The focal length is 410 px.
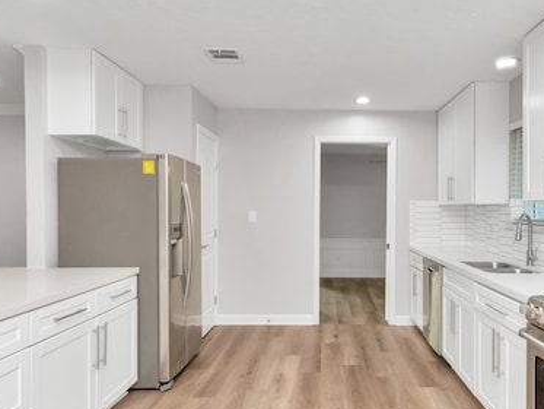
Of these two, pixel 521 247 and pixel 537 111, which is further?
pixel 521 247

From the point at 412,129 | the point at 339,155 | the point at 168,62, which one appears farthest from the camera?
the point at 339,155

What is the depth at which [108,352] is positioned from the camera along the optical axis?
2620mm

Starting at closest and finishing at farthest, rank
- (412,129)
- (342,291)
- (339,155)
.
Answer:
(412,129) < (342,291) < (339,155)

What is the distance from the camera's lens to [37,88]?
3.07 metres

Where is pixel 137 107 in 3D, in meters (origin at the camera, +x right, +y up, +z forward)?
(-1.12, 0.83, 3.71)

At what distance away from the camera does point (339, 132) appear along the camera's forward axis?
444 centimetres

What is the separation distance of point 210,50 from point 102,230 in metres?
1.46

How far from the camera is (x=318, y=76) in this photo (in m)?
3.35

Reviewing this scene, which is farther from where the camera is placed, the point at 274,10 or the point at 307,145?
the point at 307,145

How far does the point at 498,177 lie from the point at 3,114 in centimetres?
528

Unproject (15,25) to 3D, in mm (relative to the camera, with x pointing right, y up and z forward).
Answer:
(-1511, 1068, 2718)

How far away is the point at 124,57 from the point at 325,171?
490 centimetres

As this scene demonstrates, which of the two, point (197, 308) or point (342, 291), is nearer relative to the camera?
point (197, 308)

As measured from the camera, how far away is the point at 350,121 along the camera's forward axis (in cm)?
443

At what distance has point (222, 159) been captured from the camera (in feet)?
15.0

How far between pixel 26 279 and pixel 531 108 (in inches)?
122

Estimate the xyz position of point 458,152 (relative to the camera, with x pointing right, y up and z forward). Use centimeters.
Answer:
(178, 49, 366)

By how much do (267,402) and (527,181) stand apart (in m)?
2.19

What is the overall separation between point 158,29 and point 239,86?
118 cm

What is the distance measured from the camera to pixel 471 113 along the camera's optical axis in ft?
11.1

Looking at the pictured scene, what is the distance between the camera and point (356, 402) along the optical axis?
2634 millimetres

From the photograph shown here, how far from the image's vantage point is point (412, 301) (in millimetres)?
4248
